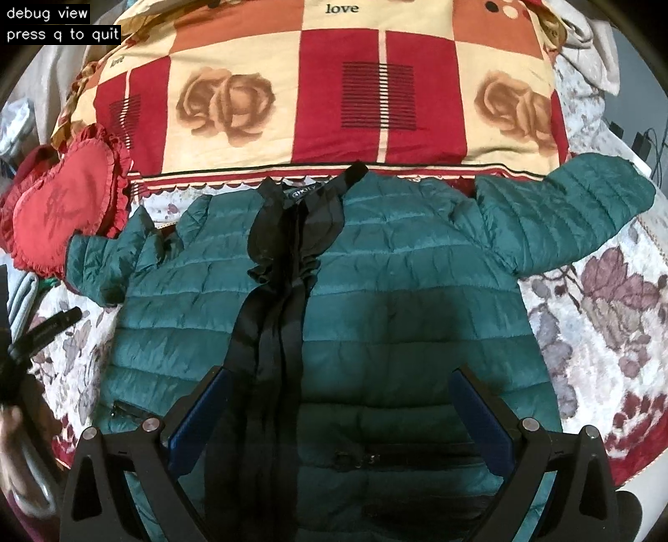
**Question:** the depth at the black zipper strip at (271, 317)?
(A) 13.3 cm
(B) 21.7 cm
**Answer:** B

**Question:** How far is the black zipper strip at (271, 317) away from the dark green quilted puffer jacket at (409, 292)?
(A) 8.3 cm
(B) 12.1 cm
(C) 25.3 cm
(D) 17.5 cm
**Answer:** B

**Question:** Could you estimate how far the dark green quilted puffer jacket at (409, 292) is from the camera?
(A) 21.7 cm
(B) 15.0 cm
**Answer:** A

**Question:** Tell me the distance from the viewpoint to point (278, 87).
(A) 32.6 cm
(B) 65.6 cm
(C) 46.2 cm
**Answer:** A

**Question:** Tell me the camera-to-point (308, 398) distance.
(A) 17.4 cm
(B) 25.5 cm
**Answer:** A

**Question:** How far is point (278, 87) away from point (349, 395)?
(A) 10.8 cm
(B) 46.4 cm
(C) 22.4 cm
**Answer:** B

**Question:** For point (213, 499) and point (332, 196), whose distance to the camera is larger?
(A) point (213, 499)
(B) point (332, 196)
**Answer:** B

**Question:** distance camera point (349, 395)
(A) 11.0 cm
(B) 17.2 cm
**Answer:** B

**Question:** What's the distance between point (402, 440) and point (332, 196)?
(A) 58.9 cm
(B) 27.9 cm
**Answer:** B

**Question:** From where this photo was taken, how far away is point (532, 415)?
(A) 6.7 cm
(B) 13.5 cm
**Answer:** B

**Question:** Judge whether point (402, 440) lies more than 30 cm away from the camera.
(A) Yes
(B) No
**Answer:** B

